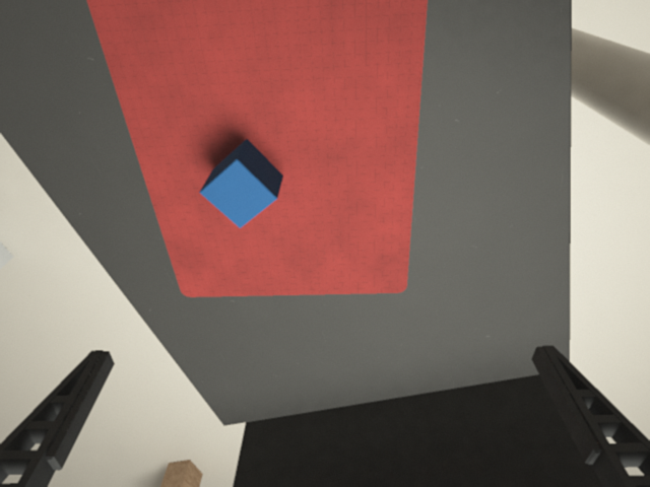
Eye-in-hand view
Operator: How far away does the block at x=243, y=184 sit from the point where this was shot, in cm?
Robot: 40.1
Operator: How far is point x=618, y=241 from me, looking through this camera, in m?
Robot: 1.605
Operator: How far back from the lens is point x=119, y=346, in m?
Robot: 2.027
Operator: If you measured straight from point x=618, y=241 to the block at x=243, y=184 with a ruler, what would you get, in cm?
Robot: 169.0
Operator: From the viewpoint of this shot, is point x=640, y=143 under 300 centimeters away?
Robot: Yep
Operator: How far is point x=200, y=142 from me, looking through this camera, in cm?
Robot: 43.5
